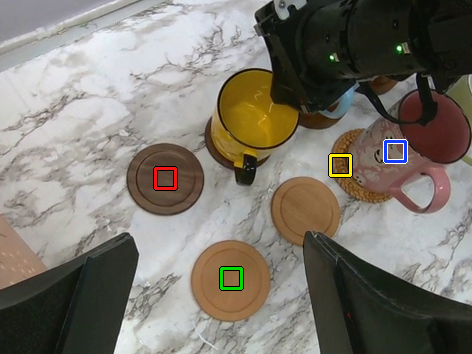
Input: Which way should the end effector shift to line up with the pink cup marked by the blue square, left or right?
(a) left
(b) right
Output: b
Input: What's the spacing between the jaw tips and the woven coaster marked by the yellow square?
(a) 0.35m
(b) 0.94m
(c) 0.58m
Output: a
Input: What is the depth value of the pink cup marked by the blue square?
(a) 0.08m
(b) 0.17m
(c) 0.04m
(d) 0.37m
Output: d
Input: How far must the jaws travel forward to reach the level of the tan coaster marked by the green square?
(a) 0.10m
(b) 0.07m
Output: a
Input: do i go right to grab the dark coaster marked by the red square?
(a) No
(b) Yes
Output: a
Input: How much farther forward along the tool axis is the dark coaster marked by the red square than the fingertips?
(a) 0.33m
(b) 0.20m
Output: b
